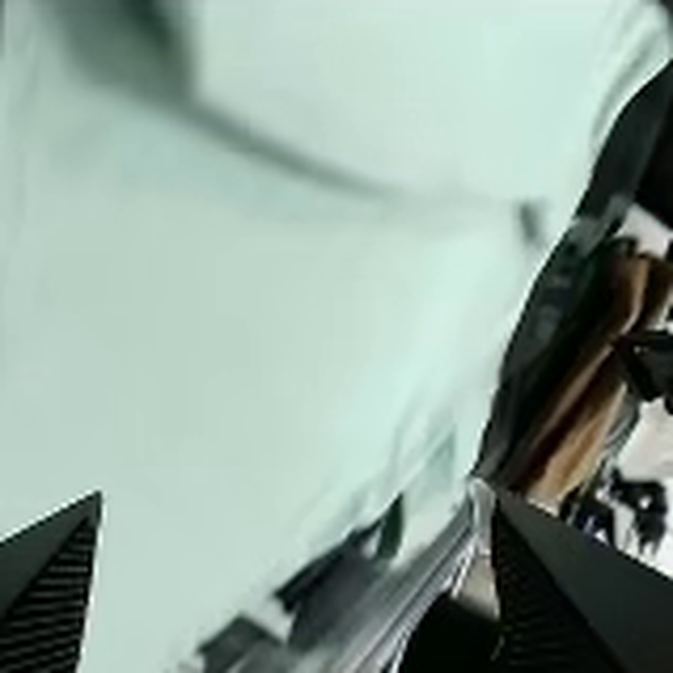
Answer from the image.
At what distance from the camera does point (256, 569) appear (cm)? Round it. 54 cm.
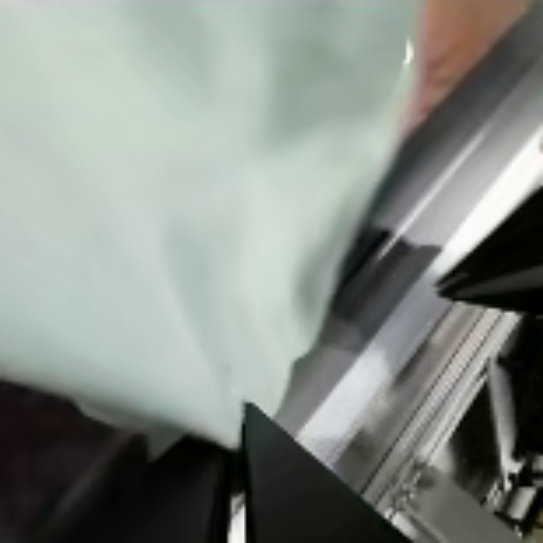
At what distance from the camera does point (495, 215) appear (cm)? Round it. 56 cm.
